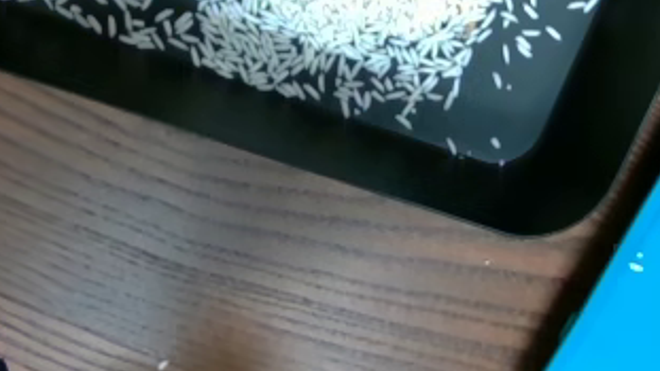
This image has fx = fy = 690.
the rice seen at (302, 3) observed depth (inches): 9
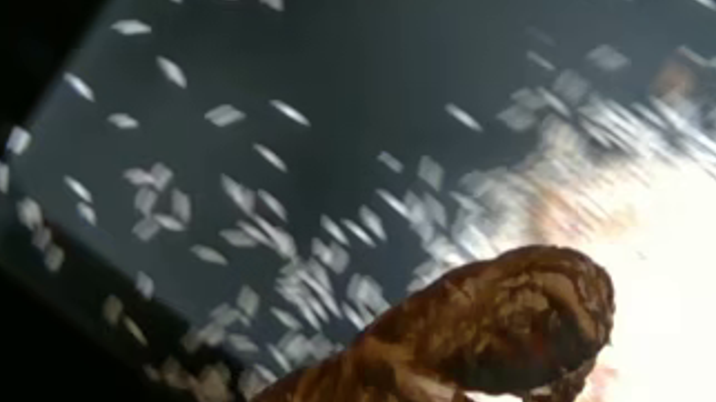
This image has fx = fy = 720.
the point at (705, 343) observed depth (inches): 7
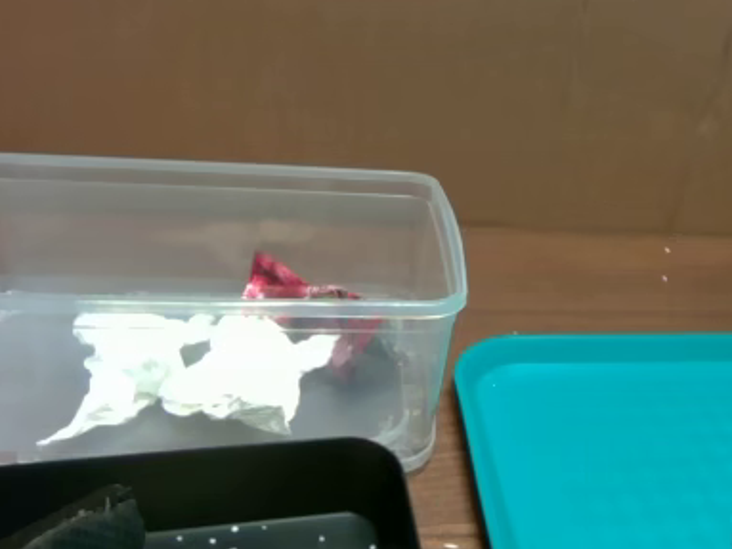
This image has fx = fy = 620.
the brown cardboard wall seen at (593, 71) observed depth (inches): 22
